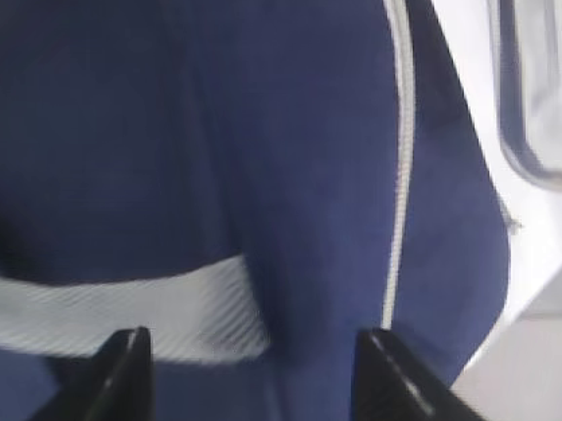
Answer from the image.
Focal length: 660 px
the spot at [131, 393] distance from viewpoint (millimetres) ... 98
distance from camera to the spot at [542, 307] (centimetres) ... 101.6
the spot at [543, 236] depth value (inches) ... 26.4
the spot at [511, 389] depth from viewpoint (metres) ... 1.141
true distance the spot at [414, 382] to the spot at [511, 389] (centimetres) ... 113.8
